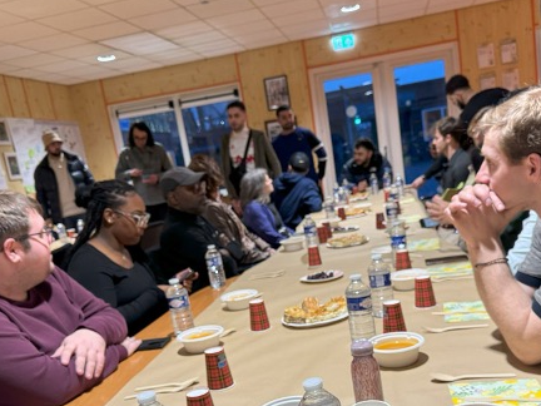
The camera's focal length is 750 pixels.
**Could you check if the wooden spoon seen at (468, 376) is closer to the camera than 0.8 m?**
No.

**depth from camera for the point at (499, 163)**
Measured from the camera, the point at (499, 163) is 1.65 m away.

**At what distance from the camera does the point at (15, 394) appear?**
In this image, the depth of the point at (15, 394) is roughly 1.66 m.

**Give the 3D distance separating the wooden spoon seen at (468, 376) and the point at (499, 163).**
The wooden spoon seen at (468, 376) and the point at (499, 163) are 0.50 m apart.

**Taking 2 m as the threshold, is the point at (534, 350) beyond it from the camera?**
No.

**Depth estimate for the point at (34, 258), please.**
Along the camera's viewing axis, the point at (34, 258) is 1.88 m out.

